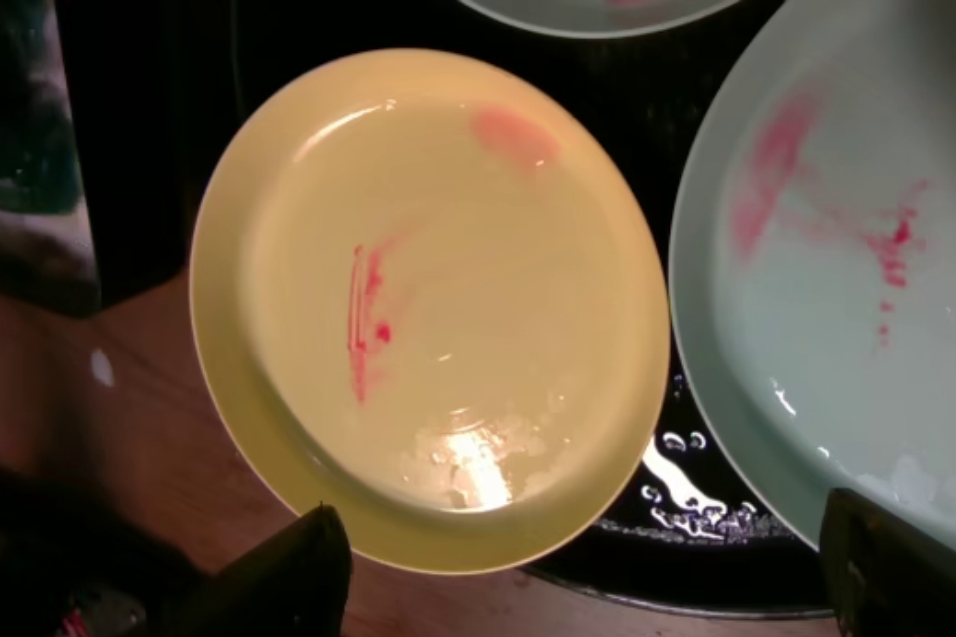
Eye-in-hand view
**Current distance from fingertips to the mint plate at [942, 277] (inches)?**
5.2in

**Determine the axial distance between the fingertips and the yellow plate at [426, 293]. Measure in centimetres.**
13.5cm

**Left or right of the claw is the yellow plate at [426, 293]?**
Left

